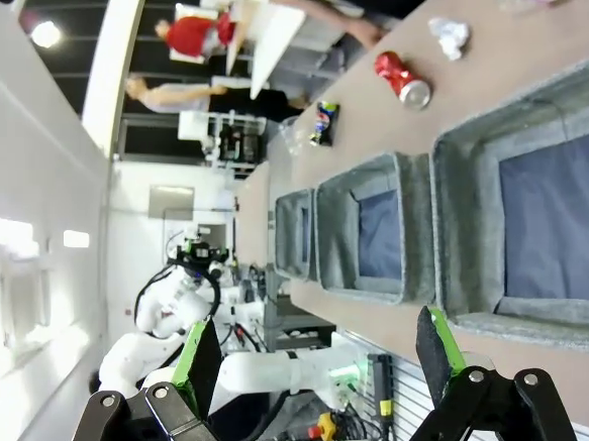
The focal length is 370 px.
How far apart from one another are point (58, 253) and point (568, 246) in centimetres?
391.2

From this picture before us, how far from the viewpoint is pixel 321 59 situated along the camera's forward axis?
3274 mm

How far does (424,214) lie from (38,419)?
3.27 m

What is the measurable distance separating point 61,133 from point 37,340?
2.04 metres

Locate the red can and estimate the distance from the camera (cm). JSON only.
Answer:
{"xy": [402, 80], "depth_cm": 53.9}

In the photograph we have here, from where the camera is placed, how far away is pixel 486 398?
0.08m

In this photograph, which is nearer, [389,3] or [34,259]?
[389,3]

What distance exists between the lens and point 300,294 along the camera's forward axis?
108.8 centimetres

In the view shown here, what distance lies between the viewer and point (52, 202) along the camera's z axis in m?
3.04

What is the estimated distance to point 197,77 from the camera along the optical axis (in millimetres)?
4709

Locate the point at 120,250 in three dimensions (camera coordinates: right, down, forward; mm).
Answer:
(-2574, 441, 5062)

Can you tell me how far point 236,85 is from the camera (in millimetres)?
3237

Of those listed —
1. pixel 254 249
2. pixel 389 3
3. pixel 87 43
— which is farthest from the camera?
pixel 87 43

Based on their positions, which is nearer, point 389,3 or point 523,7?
point 523,7

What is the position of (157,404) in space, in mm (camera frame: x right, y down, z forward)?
(-38, 50, 87)

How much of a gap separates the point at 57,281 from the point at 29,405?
1.37 metres

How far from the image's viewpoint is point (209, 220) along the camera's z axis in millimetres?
5511

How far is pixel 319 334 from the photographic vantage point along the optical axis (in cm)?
231.5
